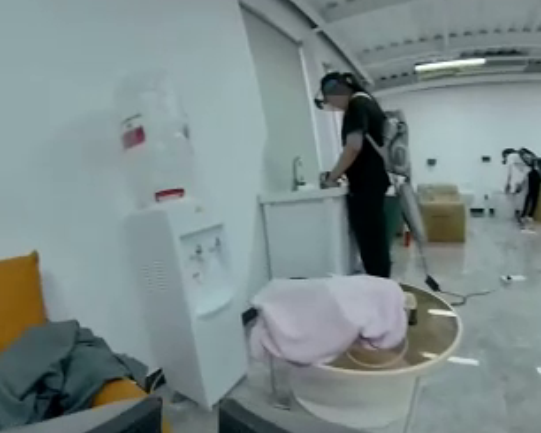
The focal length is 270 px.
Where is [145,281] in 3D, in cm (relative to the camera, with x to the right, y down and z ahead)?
(-46.6, 24.0, 91.4)

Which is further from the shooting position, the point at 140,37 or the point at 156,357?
the point at 140,37

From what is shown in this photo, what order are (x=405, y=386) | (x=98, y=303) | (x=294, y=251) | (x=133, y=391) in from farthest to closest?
1. (x=294, y=251)
2. (x=98, y=303)
3. (x=405, y=386)
4. (x=133, y=391)

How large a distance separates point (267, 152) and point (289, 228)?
0.586 meters

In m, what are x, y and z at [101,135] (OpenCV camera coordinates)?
(-0.628, -0.345, 0.908)

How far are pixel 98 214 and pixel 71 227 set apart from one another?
11.6 centimetres

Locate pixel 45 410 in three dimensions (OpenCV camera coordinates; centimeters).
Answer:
(-38.2, 33.5, 27.8)

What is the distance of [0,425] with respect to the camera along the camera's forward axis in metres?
0.216

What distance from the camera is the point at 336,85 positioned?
1.793m

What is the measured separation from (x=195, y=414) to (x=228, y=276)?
58.4cm

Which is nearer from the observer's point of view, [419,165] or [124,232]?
[124,232]

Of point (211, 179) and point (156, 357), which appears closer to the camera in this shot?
point (156, 357)

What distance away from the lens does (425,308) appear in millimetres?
772

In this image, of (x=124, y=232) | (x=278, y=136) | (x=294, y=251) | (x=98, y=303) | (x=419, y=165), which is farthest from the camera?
(x=419, y=165)

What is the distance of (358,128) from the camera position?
5.443 ft

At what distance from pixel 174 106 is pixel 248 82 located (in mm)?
1118

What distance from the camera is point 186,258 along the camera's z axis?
0.834m

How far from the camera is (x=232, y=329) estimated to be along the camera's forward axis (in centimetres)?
101.9

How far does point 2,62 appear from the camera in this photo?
23.17 inches

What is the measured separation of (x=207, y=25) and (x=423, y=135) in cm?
470.7

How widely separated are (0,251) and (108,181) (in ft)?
1.561

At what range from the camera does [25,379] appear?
11.57 inches

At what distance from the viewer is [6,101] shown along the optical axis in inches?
23.73
